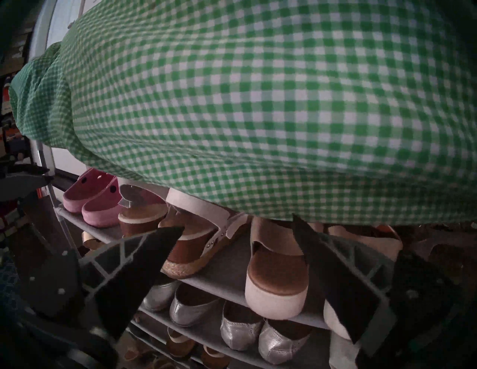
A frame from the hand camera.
- Set the gripper width for the white platform shoe: how wide is it?
(A) 4.3 inches (B) 0.8 inches (C) 2.4 inches (D) 1.4 inches
- C
- How long is the white platform shoe, measured along its longest visible side?
(A) 2.4 inches (B) 3.7 inches
- B
- How far off is the white platform shoe from whoever took this picture?
(A) 3.9 inches (B) 6.2 inches
- B
